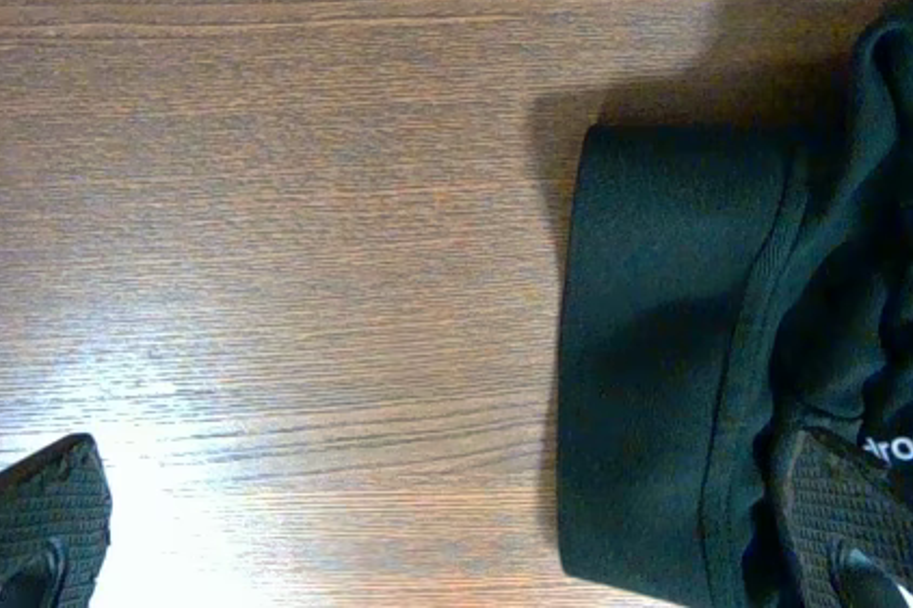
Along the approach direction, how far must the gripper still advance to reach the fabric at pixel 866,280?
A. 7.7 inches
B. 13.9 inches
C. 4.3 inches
C. 4.3 inches
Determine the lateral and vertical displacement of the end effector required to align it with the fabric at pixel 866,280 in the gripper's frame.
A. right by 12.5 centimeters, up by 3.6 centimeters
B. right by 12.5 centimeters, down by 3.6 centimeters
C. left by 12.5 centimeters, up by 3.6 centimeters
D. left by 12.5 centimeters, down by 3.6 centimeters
B. right by 12.5 centimeters, down by 3.6 centimeters
